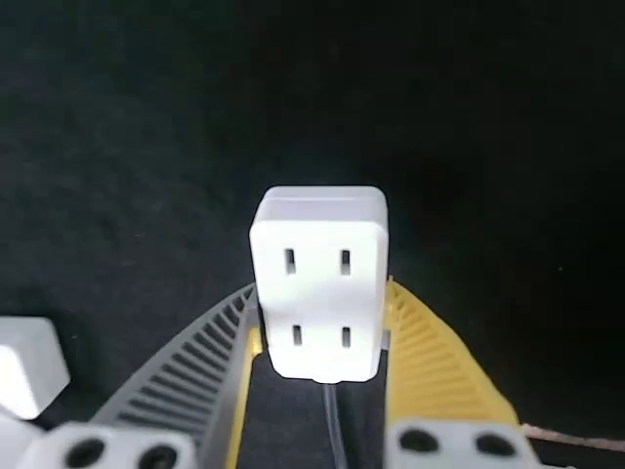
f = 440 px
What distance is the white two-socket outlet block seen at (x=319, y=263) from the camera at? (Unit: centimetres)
10.7 centimetres.
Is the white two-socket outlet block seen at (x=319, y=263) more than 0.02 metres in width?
Yep.
